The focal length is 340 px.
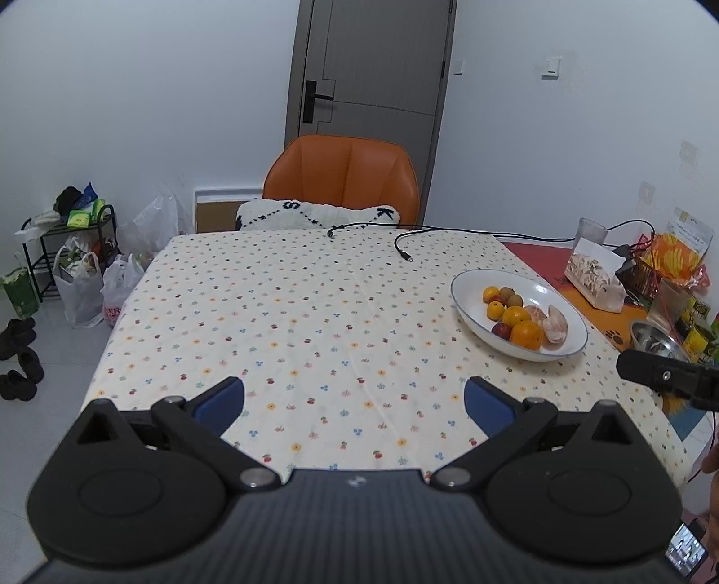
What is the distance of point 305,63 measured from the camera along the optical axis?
4.604ft

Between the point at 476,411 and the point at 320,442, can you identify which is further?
the point at 320,442

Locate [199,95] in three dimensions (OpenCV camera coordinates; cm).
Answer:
(-80.9, -105.7, 135.0)

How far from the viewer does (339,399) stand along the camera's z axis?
302mm

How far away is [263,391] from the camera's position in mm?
297

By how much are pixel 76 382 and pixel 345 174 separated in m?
1.452

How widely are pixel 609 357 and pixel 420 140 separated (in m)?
1.749

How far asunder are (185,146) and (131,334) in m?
1.567

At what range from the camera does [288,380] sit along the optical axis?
315 mm

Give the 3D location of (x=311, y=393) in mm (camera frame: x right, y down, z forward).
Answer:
(-42, 88, 305)

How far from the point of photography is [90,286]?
4.163 ft

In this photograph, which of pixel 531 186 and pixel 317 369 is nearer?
pixel 317 369

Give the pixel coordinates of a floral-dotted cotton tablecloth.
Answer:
[292,324]

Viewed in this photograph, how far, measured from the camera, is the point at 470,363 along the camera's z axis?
0.363m

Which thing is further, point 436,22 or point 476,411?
point 436,22

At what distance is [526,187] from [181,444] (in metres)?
1.436

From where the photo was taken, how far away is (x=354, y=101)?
5.204 ft

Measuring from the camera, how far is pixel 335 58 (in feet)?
4.673
